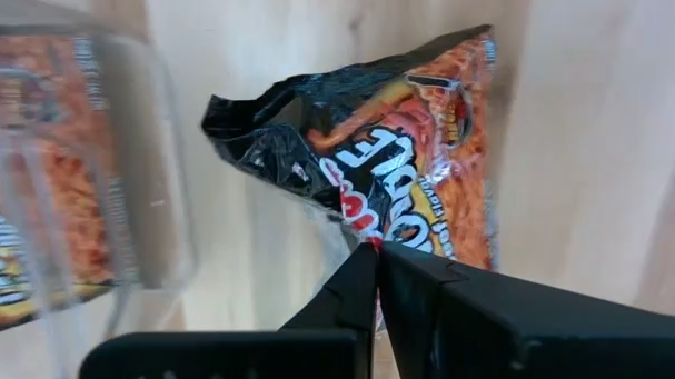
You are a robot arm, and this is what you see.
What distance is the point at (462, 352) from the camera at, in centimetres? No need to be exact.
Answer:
Somewhere near 5 cm.
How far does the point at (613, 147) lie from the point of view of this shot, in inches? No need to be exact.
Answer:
It's roughly 7 in from the lens.
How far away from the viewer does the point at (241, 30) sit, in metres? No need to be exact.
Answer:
Looks like 0.17 m.
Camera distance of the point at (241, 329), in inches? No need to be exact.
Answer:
Estimated at 9 in.
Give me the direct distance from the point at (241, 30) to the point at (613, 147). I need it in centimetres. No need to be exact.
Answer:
19 cm or so.
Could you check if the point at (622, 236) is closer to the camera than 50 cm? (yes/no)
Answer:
yes
